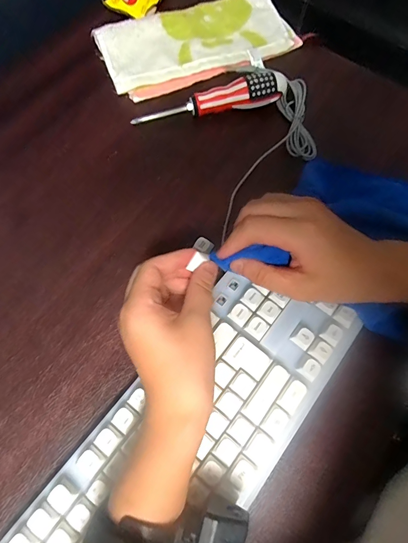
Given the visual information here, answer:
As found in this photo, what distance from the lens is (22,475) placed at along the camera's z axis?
0.278 meters

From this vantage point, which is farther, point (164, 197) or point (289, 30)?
point (289, 30)

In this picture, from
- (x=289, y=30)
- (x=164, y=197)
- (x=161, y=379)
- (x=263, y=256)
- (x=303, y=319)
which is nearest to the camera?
(x=161, y=379)

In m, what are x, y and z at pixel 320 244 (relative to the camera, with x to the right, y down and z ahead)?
(0.078, -0.018, 0.233)

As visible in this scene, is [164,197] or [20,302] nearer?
[20,302]

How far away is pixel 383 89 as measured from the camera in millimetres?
1124

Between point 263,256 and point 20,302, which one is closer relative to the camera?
point 263,256

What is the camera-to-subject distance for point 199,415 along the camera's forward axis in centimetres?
22.1

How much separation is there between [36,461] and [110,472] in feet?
0.231

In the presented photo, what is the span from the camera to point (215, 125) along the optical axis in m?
0.421

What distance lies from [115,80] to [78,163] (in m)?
0.124

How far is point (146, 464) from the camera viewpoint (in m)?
0.212

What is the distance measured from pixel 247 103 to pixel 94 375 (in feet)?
1.114

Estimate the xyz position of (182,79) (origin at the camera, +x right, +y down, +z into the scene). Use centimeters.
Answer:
(-2.7, -24.1, 43.6)

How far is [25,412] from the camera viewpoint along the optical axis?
0.294 m

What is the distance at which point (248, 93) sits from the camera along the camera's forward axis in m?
0.399

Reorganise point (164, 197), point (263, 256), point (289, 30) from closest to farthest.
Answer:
1. point (263, 256)
2. point (164, 197)
3. point (289, 30)

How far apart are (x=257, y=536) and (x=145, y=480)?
0.126m

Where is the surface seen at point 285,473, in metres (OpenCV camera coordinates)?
(0.067, 0.166, 0.284)

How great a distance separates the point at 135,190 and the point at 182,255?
15.2cm

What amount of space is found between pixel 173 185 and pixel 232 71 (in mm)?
181

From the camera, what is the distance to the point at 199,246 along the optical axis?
1.125 ft

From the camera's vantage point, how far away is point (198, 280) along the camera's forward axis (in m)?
0.261
